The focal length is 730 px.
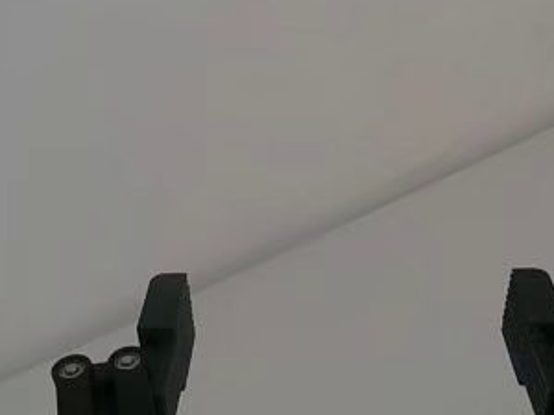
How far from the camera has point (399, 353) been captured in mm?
356

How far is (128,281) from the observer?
16.72 inches

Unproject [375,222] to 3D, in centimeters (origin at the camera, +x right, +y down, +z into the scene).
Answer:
(6.3, 0.9, 45.9)

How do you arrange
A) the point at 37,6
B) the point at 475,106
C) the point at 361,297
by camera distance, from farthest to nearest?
the point at 475,106 > the point at 361,297 > the point at 37,6

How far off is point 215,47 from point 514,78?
0.712 ft

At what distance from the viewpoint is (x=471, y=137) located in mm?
488

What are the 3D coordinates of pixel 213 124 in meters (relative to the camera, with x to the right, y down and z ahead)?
(-0.034, -0.045, 0.401)

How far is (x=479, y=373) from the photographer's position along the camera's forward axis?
330 mm

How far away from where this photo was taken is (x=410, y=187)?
1.579 feet

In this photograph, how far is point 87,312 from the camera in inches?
16.61

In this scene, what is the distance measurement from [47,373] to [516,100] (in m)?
0.346

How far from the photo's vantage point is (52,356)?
42.5cm

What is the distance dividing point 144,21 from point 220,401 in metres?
0.189

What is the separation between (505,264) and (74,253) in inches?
9.27

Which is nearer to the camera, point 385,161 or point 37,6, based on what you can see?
point 37,6

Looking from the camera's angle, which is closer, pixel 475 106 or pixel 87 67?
pixel 87 67

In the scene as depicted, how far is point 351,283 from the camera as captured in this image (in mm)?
414

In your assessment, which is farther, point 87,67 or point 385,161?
point 385,161

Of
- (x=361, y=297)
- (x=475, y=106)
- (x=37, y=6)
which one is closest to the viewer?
(x=37, y=6)

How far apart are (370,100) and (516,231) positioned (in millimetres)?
117

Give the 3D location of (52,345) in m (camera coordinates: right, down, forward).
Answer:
(-0.127, 0.079, 0.422)

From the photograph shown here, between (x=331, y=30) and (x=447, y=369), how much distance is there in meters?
0.195

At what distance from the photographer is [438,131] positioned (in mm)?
474
